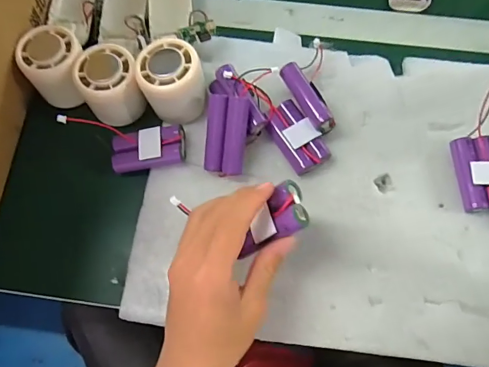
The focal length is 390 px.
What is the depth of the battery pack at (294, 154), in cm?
35.8
